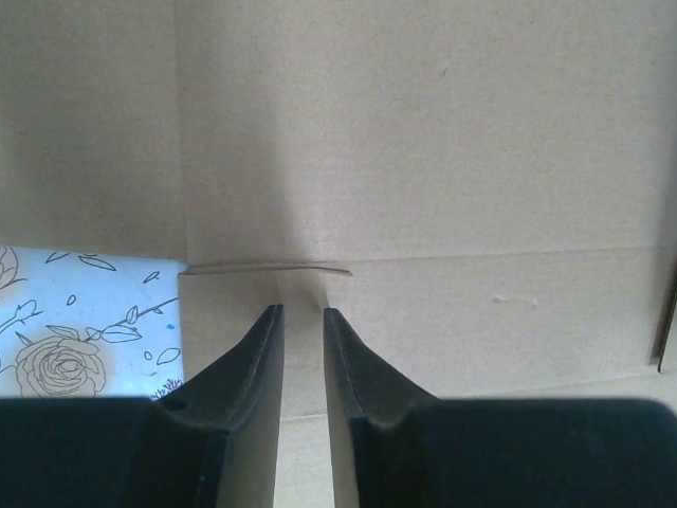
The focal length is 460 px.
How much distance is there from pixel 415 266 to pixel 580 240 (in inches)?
2.70

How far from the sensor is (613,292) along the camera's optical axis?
191 mm

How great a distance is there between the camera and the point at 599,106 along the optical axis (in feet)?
0.551

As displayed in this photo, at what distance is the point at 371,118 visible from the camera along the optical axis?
146mm

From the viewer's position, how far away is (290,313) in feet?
0.509

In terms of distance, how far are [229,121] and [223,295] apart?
55 mm

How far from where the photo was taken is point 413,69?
0.146 metres

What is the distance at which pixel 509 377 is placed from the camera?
18.8 centimetres

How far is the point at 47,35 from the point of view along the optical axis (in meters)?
0.115

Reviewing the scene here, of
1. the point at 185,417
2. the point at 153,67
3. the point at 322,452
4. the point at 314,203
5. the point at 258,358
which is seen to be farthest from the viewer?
the point at 322,452

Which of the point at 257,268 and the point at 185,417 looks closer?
the point at 185,417

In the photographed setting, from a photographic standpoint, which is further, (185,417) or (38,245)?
(38,245)

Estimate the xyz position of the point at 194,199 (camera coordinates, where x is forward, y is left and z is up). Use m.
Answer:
(0.137, 0.044, 0.017)

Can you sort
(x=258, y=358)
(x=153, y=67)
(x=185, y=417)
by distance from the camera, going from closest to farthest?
1. (x=185, y=417)
2. (x=258, y=358)
3. (x=153, y=67)

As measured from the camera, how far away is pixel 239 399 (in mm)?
75

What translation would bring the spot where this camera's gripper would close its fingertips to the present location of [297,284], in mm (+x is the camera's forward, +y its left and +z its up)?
(4, 3, 10)

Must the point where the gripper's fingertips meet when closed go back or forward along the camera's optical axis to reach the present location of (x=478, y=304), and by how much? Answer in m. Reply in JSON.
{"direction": "forward", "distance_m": 0.026}

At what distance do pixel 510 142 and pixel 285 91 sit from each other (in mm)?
80

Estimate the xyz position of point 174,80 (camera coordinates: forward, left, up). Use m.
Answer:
(0.127, 0.047, 0.049)

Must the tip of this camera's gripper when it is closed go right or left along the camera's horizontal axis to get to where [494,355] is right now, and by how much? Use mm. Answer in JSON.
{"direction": "right", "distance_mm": 72}

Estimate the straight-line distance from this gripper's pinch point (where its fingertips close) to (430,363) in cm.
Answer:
5.7

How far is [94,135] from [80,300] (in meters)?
0.050

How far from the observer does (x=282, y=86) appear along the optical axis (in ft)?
0.446

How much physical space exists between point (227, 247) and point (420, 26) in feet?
0.300

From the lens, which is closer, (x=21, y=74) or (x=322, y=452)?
(x=21, y=74)

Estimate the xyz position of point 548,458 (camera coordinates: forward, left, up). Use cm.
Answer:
(3.2, -1.5, -1.4)

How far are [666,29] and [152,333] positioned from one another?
0.681 ft
